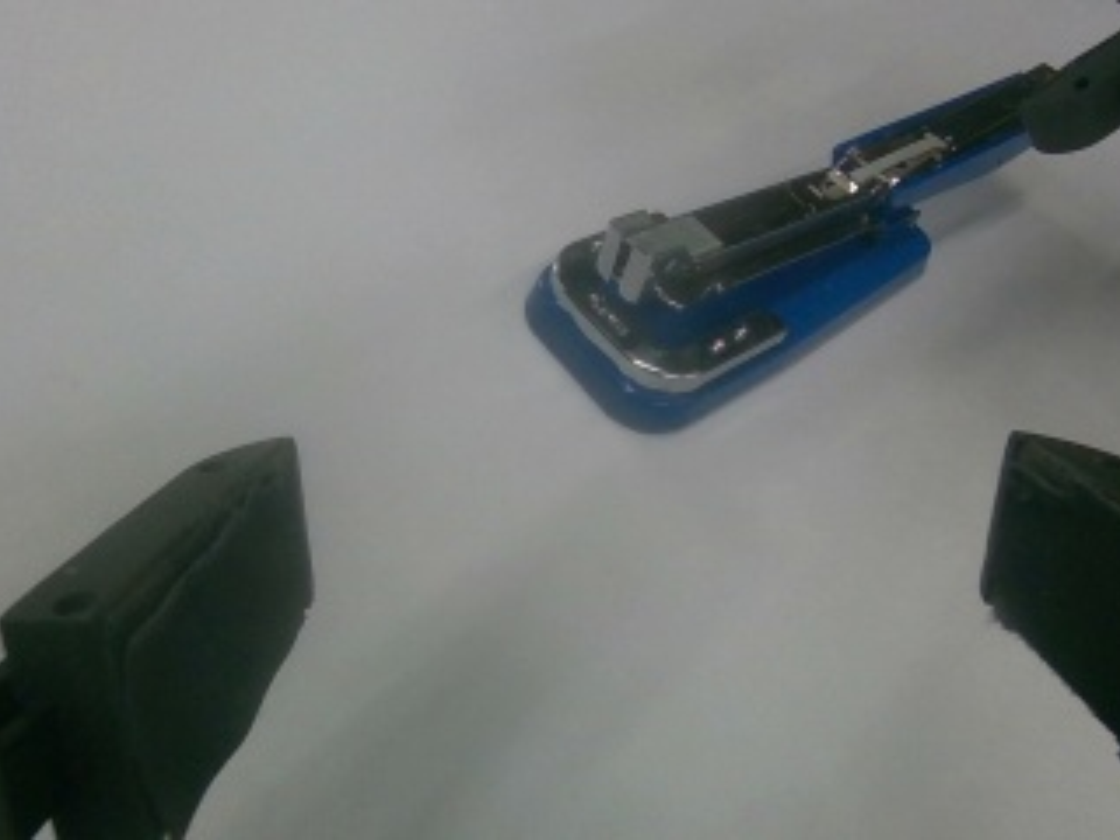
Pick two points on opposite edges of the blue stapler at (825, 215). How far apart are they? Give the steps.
Actual span ≈ 13.6 cm
Endpoints: (569, 369), (1047, 83)
Span in the image = √((1047 - 569)² + (369 - 83)²) = 557 px
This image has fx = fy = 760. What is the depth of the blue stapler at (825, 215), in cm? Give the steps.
Depth = focal length · actual span / span in the image = 760 · 13.6 / 557 = 18.6 cm
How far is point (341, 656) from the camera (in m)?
0.15
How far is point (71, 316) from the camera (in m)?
0.18
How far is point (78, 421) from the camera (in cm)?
16.7
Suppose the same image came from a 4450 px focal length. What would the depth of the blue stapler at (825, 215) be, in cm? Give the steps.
Depth = focal length · actual span / span in the image = 4450 · 13.6 / 557 = 108.7 cm
